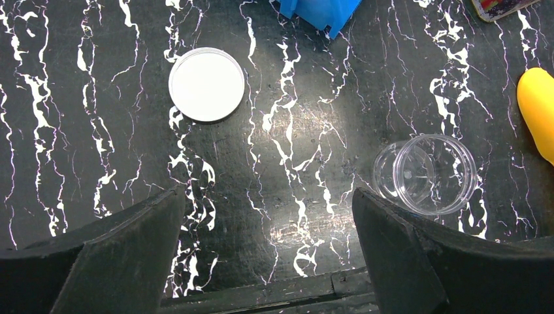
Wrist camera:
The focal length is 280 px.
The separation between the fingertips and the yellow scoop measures 0.400 meters.
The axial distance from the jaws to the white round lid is 0.201 meters.
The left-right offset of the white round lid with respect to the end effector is 0.073 meters to the left.
